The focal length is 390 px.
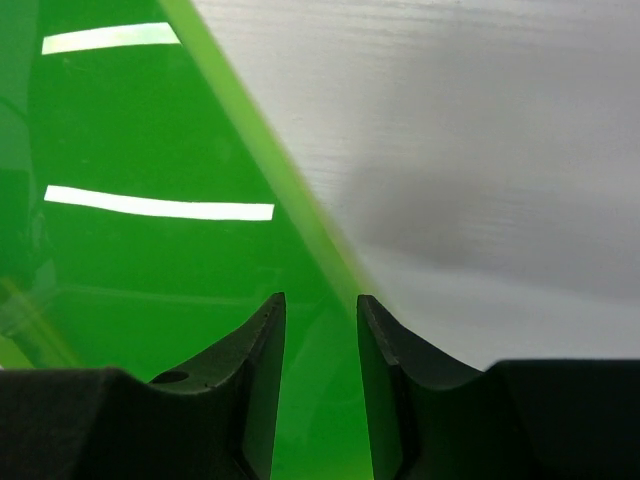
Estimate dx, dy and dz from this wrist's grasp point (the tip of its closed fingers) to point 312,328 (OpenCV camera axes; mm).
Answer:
(-4, 21, 54)

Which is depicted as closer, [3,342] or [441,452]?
[441,452]

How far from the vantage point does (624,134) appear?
13.4 centimetres

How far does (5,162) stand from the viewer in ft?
0.665

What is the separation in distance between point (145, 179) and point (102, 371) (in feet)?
0.561

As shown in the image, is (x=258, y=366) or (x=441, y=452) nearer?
(x=441, y=452)

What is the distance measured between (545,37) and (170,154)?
15.5 centimetres

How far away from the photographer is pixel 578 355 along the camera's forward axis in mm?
176

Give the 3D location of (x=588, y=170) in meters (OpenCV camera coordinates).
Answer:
(0.096, -0.026, 0.141)

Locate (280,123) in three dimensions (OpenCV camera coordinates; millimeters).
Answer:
(-18, -49, 162)

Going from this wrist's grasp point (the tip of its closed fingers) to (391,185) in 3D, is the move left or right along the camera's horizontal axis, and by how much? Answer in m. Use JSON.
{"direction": "right", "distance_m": 0.029}

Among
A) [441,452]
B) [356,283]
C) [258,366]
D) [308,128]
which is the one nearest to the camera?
[441,452]

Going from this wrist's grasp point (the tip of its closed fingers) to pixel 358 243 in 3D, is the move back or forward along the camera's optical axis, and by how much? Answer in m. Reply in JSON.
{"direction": "forward", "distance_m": 0.029}

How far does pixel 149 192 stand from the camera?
0.191 m

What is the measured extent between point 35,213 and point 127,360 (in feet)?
0.330

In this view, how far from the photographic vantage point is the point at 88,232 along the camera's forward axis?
0.689 feet

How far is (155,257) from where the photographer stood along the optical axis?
0.207 m

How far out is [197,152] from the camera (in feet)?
0.579

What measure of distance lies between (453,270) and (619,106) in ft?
0.272

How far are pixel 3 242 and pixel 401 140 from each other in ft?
0.764

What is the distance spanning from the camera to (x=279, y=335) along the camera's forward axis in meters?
0.138

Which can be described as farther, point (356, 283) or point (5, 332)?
point (5, 332)

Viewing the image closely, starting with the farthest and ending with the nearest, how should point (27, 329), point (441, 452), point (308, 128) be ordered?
point (27, 329), point (308, 128), point (441, 452)

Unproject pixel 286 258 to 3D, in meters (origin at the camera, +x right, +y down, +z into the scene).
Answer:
(-0.019, 0.008, 0.190)

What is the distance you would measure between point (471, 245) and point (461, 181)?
0.028m

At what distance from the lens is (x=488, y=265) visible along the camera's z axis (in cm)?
16.7

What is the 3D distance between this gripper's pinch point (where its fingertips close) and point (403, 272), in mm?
49
